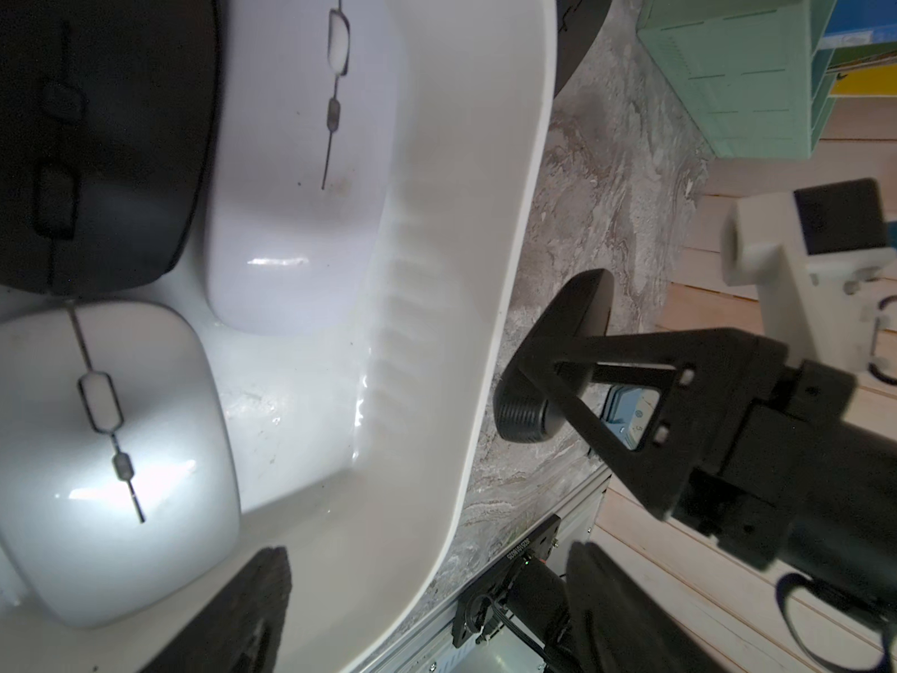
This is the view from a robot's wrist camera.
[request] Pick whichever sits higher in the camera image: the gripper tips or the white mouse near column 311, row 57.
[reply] The white mouse near column 311, row 57 is higher in the camera image.
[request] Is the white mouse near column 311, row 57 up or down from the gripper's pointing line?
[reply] You'd move up.
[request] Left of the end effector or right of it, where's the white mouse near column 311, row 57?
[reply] Hmm, left.
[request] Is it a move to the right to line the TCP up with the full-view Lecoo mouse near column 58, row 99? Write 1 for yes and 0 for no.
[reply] 0
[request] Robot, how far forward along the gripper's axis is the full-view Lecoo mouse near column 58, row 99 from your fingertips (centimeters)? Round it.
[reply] Looks like 2 cm.
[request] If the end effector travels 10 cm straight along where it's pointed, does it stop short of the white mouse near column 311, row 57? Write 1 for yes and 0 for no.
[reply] 0
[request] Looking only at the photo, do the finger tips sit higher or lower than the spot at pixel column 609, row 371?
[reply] In the photo, the finger tips appear lower than the spot at pixel column 609, row 371.
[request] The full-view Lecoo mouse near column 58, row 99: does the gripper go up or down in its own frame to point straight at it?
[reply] Move up.
